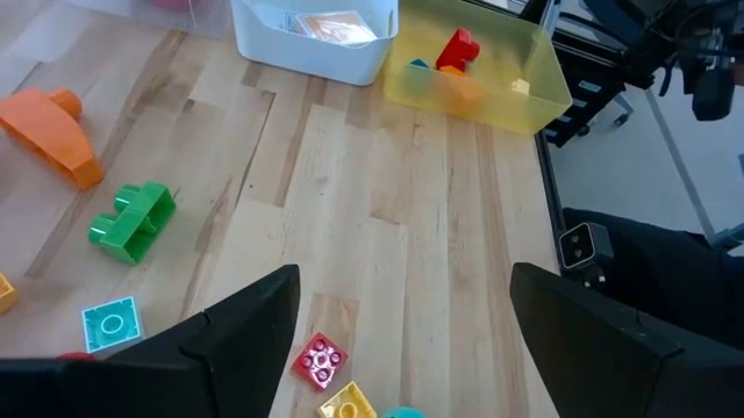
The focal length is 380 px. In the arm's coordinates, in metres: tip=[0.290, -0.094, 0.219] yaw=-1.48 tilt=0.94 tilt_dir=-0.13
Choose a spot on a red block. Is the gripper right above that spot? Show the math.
Red block: pixel (321, 359)
Where the gripper would land: (308, 381)
Gap right in the picture ≈ 0.009 m
Gap up in the picture ≈ 0.016 m
Picture right, in the arm's axes = (cos(yaw), sin(yaw)) = (cos(-1.48), sin(-1.48)) = (0.091, -0.996)
Picture up, in the arm's axes = (-sin(yaw), cos(yaw)) = (0.996, 0.091)
Move = gap right × picture right + gap up × picture up = 0.009 × (0.091, -0.996) + 0.016 × (0.996, 0.091) = (0.017, -0.008) m
Goal = tip + move = (0.290, -0.094) + (0.017, -0.008) = (0.307, -0.102) m
Distance to move = √(0.017² + (-0.008)²) = 0.019 m
Lined up (within 0.02 m)? 0.019 < 0.02, so yes
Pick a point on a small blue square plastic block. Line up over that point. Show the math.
Small blue square plastic block: pixel (112, 326)
Where the gripper would land: (308, 381)
Gap right in the picture ≈ -0.144 m
Gap up in the picture ≈ 0.029 m
Picture right, in the arm's axes = (cos(yaw), sin(yaw)) = (cos(-1.48), sin(-1.48)) = (0.091, -0.996)
Picture up, in the arm's axes = (-sin(yaw), cos(yaw)) = (0.996, 0.091)
Move = gap right × picture right + gap up × picture up = -0.144 × (0.091, -0.996) + 0.029 × (0.996, 0.091) = (0.016, 0.146) m
Goal = tip + move = (0.290, -0.094) + (0.016, 0.146) = (0.306, 0.052) m
Distance to move = √(0.016² + 0.146²) = 0.147 m
Already lined up (within 0.02 m)? 0.147 ≥ 0.02, so no
